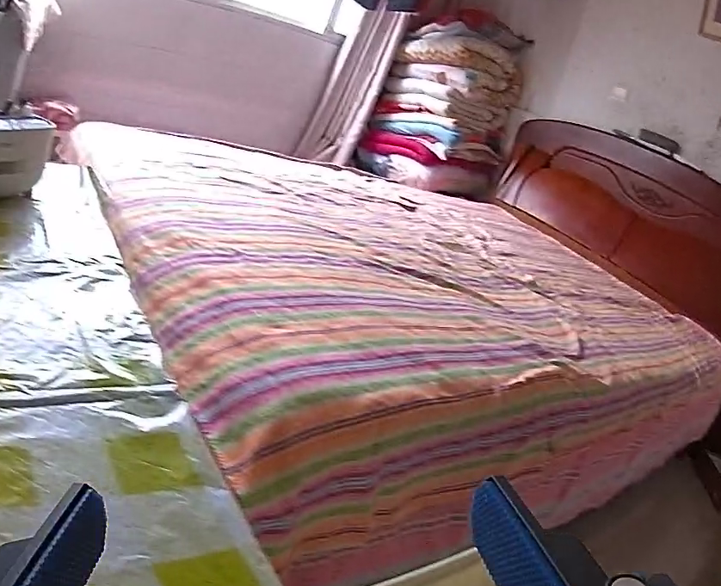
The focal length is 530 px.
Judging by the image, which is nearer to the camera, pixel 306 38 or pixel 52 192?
pixel 52 192

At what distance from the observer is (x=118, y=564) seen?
0.245m

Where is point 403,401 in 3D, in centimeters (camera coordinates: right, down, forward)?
(4.4, 10.9, 52.6)

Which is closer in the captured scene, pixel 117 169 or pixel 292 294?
pixel 292 294

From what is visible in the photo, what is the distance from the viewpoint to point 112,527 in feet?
0.875

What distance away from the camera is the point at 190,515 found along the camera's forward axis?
0.301 metres

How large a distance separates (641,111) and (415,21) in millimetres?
1405

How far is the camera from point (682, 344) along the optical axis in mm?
1466

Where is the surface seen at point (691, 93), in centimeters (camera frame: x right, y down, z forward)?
(154.6, -93.8, 196.5)

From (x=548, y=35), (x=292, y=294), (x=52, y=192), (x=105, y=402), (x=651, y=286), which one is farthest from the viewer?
(x=548, y=35)

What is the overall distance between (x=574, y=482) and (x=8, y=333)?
3.021 ft

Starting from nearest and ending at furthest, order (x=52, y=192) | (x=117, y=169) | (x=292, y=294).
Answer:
1. (x=292, y=294)
2. (x=52, y=192)
3. (x=117, y=169)

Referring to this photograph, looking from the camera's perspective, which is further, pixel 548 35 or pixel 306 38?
pixel 306 38

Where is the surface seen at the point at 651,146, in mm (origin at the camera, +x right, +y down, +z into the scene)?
(1360, -692, 2118)

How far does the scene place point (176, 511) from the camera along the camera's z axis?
299mm

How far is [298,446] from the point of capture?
1.428 ft

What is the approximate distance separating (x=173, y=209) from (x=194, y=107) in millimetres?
2119

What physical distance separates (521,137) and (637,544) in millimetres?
2140

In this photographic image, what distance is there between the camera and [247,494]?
39.0 centimetres

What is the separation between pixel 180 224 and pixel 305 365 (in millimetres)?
396

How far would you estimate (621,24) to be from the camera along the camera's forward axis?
7.296ft

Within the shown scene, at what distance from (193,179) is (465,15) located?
2247mm

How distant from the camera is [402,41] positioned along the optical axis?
2870 millimetres
